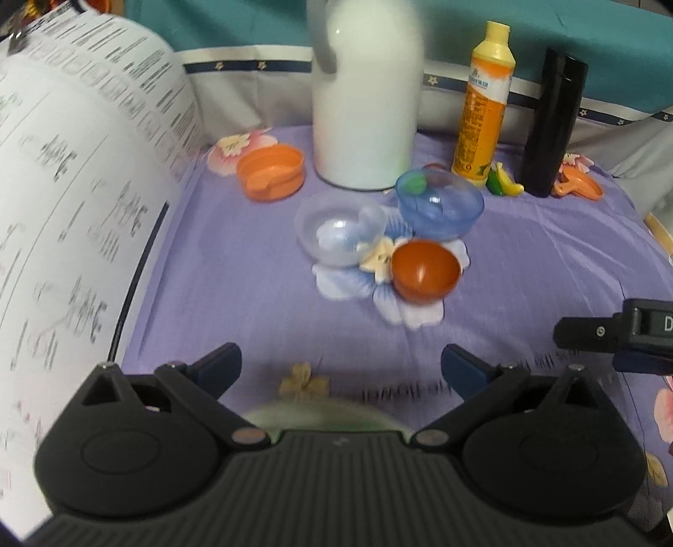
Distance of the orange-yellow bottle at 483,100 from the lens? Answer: ~31.3 cm.
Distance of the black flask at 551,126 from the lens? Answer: ~33.8 cm.
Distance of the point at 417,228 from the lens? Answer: ~33.8 cm.
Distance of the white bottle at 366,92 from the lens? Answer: ~31.6 cm.
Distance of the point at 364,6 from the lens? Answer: ~24.9 cm.
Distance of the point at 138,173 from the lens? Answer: ~32.8 cm.
